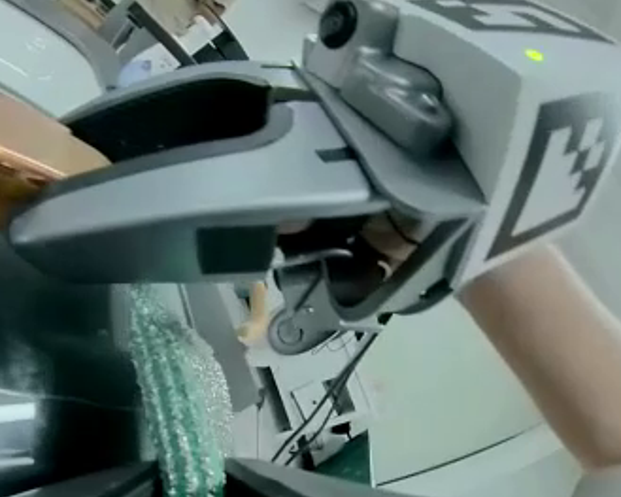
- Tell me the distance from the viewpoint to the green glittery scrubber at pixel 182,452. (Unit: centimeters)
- The camera is 5.6 centimeters from the green glittery scrubber at pixel 182,452.
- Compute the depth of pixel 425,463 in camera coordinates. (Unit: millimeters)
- 2207 millimeters or so.
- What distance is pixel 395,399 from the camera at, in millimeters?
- Close to 2422 millimeters.
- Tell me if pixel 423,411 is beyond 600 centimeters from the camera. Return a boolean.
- false
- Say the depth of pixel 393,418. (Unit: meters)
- The camera is 2.366 meters from pixel 393,418.
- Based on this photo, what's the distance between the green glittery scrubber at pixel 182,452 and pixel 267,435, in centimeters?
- My estimate is 219.2 centimeters.
